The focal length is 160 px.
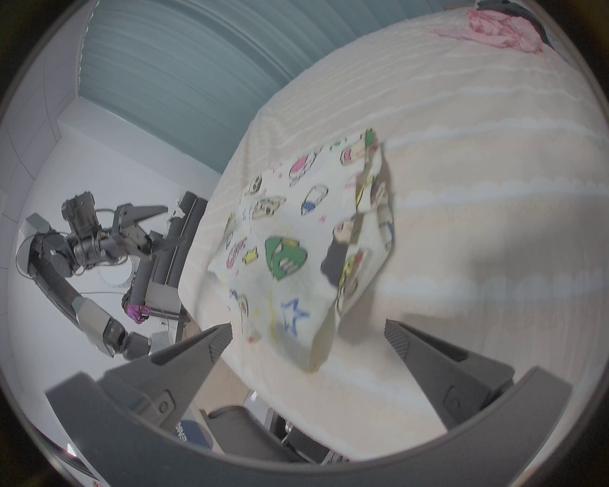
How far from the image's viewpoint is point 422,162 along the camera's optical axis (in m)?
0.125

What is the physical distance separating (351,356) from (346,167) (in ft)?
0.548

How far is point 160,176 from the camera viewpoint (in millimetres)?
1530

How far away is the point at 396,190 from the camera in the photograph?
139 millimetres

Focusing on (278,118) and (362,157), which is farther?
(278,118)

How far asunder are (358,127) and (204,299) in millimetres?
487

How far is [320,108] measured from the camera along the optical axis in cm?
32.8

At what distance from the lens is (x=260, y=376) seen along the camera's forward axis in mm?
166

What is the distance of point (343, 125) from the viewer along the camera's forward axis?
0.775 ft

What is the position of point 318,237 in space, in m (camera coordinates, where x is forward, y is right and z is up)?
(0.144, 0.013, 0.006)

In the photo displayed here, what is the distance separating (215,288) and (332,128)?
1.326ft

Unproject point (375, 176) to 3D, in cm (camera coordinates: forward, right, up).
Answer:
(13.0, 6.3, 5.9)

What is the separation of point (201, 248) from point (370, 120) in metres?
0.619

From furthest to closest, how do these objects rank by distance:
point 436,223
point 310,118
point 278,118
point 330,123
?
point 278,118 → point 310,118 → point 330,123 → point 436,223

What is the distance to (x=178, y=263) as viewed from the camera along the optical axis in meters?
1.608

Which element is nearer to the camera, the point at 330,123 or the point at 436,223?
the point at 436,223

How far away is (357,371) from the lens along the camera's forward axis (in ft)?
0.342

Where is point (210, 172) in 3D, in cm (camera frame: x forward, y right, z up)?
(198.7, -130.5, 98.9)

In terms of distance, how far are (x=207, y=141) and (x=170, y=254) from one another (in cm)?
140.2

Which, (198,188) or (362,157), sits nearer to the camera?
(362,157)

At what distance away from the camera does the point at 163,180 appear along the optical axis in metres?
1.576

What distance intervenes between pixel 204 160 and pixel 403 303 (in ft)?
8.422

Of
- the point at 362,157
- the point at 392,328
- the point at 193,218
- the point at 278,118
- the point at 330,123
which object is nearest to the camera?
the point at 392,328
